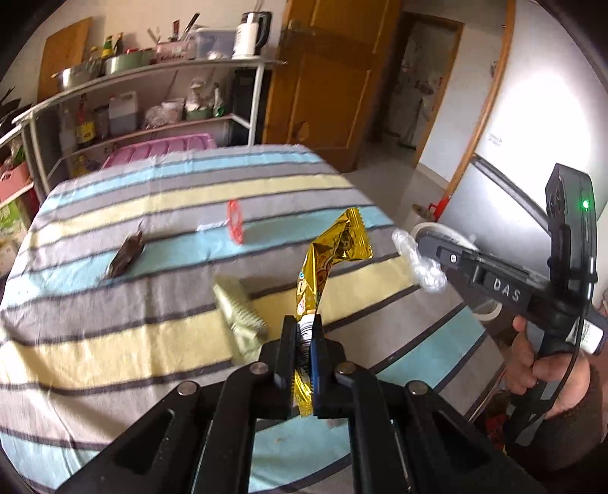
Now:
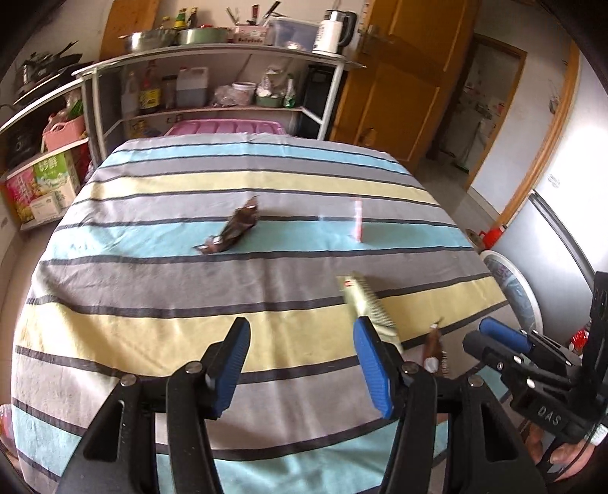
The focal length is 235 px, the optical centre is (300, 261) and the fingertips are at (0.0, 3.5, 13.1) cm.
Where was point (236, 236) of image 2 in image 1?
[127, 262]
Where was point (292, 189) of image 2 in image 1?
[185, 204]
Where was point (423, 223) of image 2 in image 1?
[326, 209]
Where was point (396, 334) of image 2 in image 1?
[257, 335]
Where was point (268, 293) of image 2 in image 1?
[150, 309]
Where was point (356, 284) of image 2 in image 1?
[222, 289]
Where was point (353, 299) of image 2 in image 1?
[221, 304]
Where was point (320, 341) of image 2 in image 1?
[192, 347]
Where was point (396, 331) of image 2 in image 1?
[259, 332]
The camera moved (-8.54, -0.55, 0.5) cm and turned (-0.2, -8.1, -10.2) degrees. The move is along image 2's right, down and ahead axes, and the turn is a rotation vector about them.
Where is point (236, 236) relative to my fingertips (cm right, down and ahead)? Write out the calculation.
In image 1: (127, 262)
Lens distortion: too large to triangulate
Depth ~ 20.9 cm
Right of the camera = (x - centre x) * depth / focal length = (236 - 300) * 20.9 / 235 = -5.7 cm
Down from the camera = (y - centre y) * depth / focal length = (236 - 261) * 20.9 / 235 = -2.2 cm
From the fingertips = (right, down, depth) - fingertips = (-5.7, -2.2, 20.9) - (0.0, 3.5, 13.1) = (-5.7, -5.7, 7.8) cm
Would the fingertips close on that exact spot? no
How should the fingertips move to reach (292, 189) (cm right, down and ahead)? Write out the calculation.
In image 1: (185, 204)
Lens distortion: too large to triangulate
Depth ~ 28.7 cm
Right of the camera ~ -1.0 cm
Down from the camera ~ -9.1 cm
From the fingertips = (right, down, depth) - fingertips = (-1.0, -9.1, 28.7) - (0.0, 3.5, 13.1) = (-1.0, -12.6, 15.6) cm
Would the fingertips close on that exact spot? no
